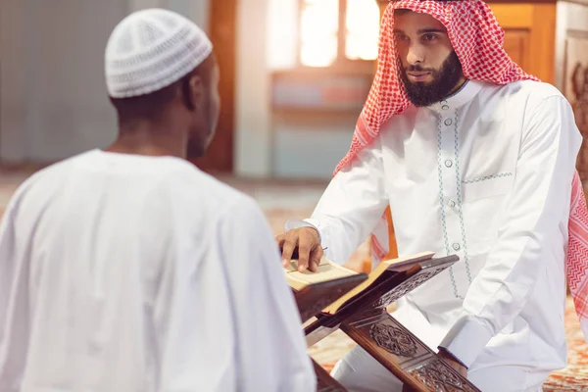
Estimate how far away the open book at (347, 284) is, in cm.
221.1
